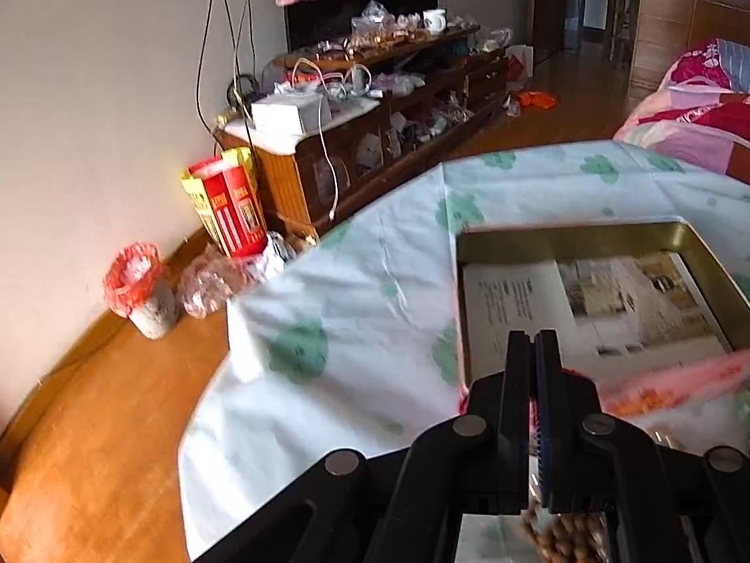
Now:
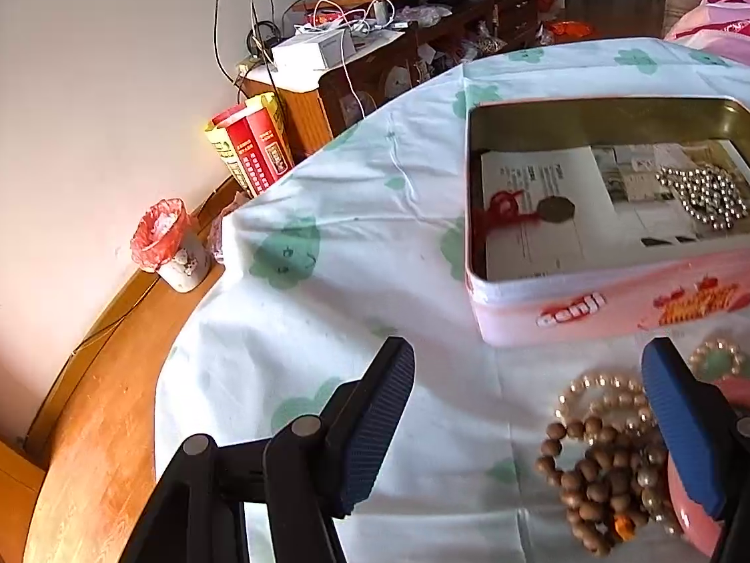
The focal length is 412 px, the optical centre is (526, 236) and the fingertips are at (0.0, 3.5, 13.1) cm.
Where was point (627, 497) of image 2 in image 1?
[585, 548]
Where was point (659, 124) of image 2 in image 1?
[617, 241]
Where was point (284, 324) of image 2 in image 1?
[304, 415]
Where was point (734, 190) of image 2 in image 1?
[678, 301]
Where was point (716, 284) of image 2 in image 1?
[655, 392]
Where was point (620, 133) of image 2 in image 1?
[582, 249]
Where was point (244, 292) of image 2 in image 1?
[265, 384]
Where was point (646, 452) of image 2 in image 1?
[599, 518]
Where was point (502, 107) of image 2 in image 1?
[484, 233]
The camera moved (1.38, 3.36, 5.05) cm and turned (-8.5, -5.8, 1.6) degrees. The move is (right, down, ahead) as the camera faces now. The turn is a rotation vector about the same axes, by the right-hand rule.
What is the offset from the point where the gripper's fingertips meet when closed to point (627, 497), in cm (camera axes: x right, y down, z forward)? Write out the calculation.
Same point in image 1: (585, 548)
Lens distortion: too large to triangulate
Depth: about 11.6 cm
Right of the camera: about 3.4 cm
Down from the camera: about 8.8 cm
From the fingertips = (right, down, depth) - fingertips = (3.4, 8.8, 11.6) - (0.0, 3.5, 13.1) = (3.4, 5.3, -1.5) cm
Would closing now pinch that exact spot? no
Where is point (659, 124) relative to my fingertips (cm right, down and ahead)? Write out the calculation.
Same point in image 1: (617, 241)
Lens distortion: too large to triangulate
Depth: about 28.0 cm
Right of the camera: about 9.7 cm
Down from the camera: about -8.1 cm
From the fingertips = (right, down, depth) - fingertips = (9.7, -8.1, 28.0) - (0.0, 3.5, 13.1) = (9.7, -11.6, 14.9) cm
Would closing now pinch that exact spot? no
